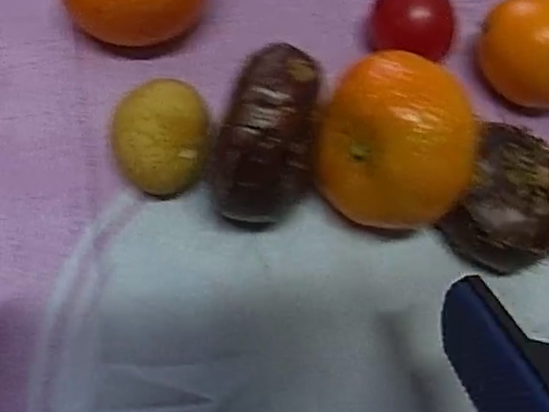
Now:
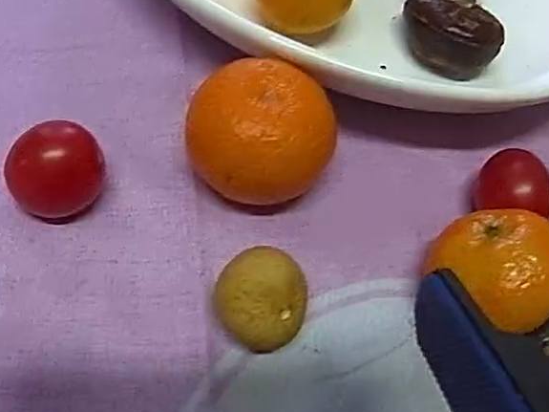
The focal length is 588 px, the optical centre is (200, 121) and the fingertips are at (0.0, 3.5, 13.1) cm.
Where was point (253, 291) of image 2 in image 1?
[150, 129]
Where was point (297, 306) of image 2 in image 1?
[198, 143]
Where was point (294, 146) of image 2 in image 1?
out of view
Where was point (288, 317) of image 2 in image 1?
[189, 156]
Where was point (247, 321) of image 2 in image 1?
[143, 163]
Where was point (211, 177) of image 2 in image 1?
[86, 21]
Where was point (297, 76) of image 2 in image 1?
out of view
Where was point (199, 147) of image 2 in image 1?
out of view
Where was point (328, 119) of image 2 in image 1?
out of view
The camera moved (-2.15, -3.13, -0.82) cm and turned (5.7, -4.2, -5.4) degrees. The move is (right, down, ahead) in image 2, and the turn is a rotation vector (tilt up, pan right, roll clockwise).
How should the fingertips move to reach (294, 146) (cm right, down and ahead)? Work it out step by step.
Match in image 1: out of view, so can't triangulate
Depth ~ 16.4 cm
Right of the camera = (x - centre x) * depth / focal length = (294 - 200) * 16.4 / 588 = 2.6 cm
Down from the camera = (y - centre y) * depth / focal length = (146 - 121) * 16.4 / 588 = 0.7 cm
Offset = (right, down, depth) - fingertips = (2.6, 0.7, 16.4) - (0.0, 3.5, 13.1) = (2.6, -2.8, 3.3) cm
Between the fingers? no
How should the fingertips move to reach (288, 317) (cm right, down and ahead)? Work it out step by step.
Match in image 1: (189, 156)
Lens distortion: too large to triangulate
Depth ~ 14.4 cm
Right of the camera ~ 2.3 cm
Down from the camera ~ 5.0 cm
Offset = (right, down, depth) - fingertips = (2.3, 5.0, 14.4) - (0.0, 3.5, 13.1) = (2.3, 1.5, 1.3) cm
Between the fingers? no
